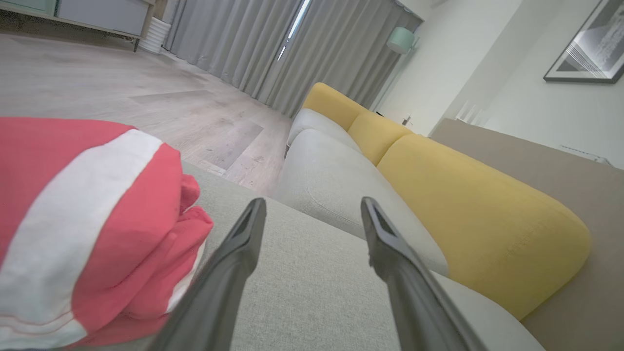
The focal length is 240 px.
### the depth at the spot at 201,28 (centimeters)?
The estimated depth of the spot at 201,28 from the camera is 308.3 centimeters.

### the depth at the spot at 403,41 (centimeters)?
The estimated depth of the spot at 403,41 from the camera is 275.8 centimeters.

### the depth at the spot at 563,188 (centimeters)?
The estimated depth of the spot at 563,188 from the camera is 87.7 centimeters.

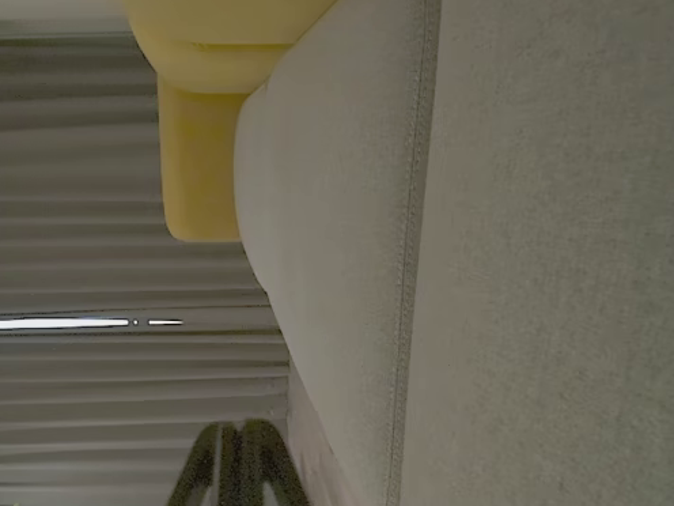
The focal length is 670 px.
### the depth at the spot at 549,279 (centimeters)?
The estimated depth of the spot at 549,279 from the camera is 24.4 centimeters.

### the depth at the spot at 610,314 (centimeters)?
The estimated depth of the spot at 610,314 from the camera is 20.9 centimeters.

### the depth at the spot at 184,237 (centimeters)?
The estimated depth of the spot at 184,237 from the camera is 288.0 centimeters.

